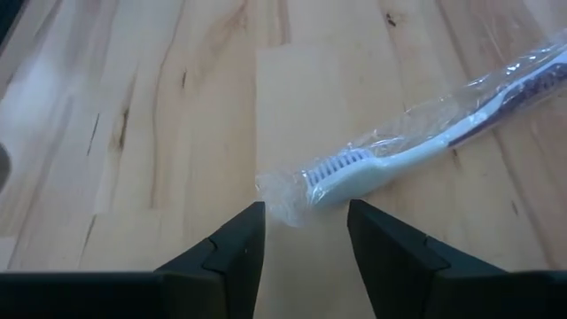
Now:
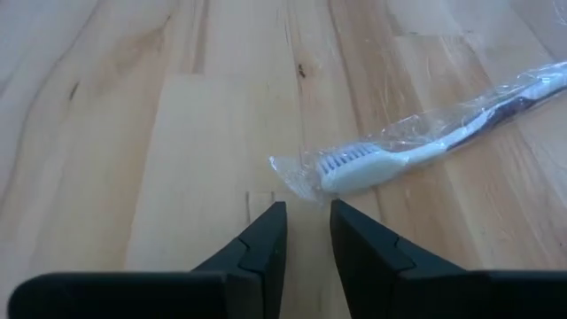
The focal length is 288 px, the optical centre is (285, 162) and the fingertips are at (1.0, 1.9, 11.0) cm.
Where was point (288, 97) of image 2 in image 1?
[380, 49]
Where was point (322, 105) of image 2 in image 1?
[419, 52]
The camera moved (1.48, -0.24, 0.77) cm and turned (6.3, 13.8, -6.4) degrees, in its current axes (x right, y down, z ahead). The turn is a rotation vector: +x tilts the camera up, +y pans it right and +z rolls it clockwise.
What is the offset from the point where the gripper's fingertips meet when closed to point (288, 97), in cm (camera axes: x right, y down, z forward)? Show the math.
In image 1: (380, 49)
Lens distortion: small
Without the rotation = (380, 49) rotated by (-6.3, -13.8, 6.4) degrees = (315, 95)
Shift in x = 315 − 288 = 27 px
Pixels from centre = 315 − 285 = 30 px
Depth = (focal length × move right − pixels from centre × move ahead) ÷ shift = (288 × 1.48 − 30 × 0.77) ÷ 27 = (426.24 − 23.1) ÷ 27 = 403.14 ÷ 27 = 14.9 cm
Right of the camera = (x − centre x) × depth ÷ focal length = (288 − 285) × 14.9 ÷ 288 = 0.2 cm
Down from the camera = (y − centre y) × depth ÷ focal length = (97 − 162) × 14.9 ÷ 288 = -3.4 cm
From the fingertips = (right, down, depth) − fingertips = (0.2, -3.4, 14.9) − (1.0, 1.9, 11.0) = (-0.8, -5.3, 3.9) cm
Between the fingers? no
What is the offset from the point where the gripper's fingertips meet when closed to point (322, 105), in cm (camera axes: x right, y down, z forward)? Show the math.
In image 1: (419, 52)
Lens distortion: small
Without the rotation = (419, 52) rotated by (-6.3, -13.8, 6.4) degrees = (347, 104)
Shift in x = 347 − 322 = 25 px
Pixels from centre = 347 − 285 = 62 px
Depth = (focal length × move right − pixels from centre × move ahead) ÷ shift = (288 × 1.48 − 62 × 0.77) ÷ 25 = (426.24 − 47.74) ÷ 25 = 378.5 ÷ 25 = 15.1 cm
Right of the camera = (x − centre x) × depth ÷ focal length = (322 − 285) × 15.1 ÷ 288 = 1.9 cm
Down from the camera = (y − centre y) × depth ÷ focal length = (105 − 162) × 15.1 ÷ 288 = -3.0 cm
From the fingertips = (right, down, depth) − fingertips = (1.9, -3.0, 15.1) − (1.0, 1.9, 11.0) = (0.9, -4.9, 4.1) cm
Between the fingers? no
